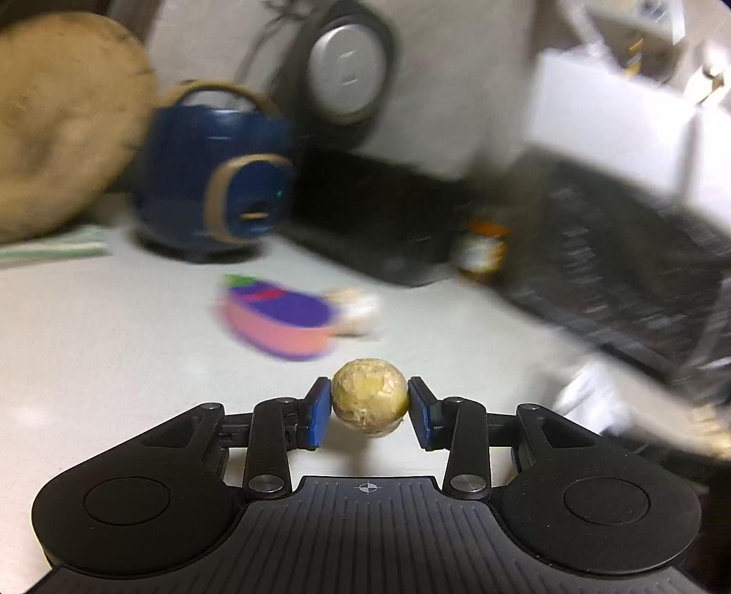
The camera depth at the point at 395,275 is 47.4cm.
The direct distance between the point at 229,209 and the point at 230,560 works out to 35.0cm.
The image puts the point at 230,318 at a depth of 26.3cm.
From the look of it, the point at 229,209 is 33.4cm from the camera.
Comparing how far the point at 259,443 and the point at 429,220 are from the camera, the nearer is the point at 259,443.
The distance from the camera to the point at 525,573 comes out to 3.5cm.
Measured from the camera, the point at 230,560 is 3.9cm away.
